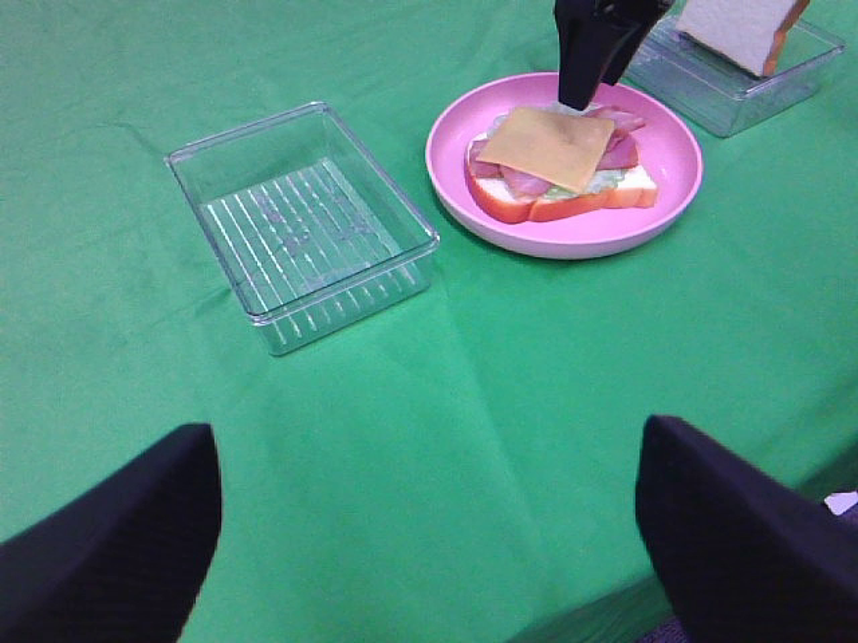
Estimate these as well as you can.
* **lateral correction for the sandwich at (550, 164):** right: 10.0 centimetres
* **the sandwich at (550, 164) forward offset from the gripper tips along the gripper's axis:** 40.3 centimetres
